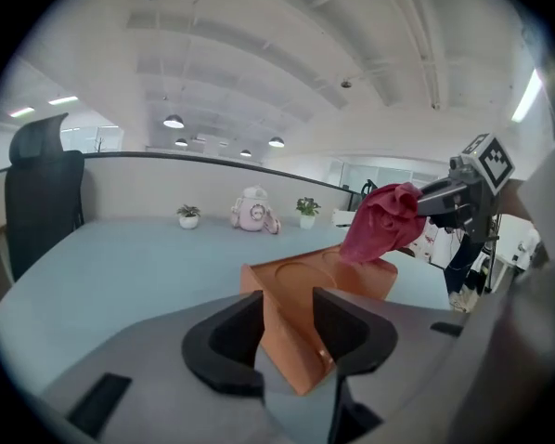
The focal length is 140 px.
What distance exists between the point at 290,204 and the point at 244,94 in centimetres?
415.2

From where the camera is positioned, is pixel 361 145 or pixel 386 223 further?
pixel 361 145

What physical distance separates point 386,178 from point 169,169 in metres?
4.94

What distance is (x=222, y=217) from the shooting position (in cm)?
61.8

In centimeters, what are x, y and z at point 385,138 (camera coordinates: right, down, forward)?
(246.8, -191.7, 239.6)

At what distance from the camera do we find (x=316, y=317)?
96 mm

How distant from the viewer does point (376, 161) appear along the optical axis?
3.40m

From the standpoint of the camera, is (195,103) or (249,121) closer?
(195,103)

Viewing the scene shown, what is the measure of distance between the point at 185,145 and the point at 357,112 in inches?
236.83

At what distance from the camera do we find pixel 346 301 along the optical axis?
76 millimetres

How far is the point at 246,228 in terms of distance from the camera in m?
0.51

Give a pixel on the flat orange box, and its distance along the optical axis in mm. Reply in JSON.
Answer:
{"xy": [307, 275], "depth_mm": 188}

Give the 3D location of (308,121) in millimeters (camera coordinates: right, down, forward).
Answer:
(971, -3259, 3843)

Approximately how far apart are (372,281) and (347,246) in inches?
3.68

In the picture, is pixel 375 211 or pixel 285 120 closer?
pixel 375 211

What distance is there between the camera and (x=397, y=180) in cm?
321.6

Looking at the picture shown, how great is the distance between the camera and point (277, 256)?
37.6cm

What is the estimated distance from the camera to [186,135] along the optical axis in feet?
14.65
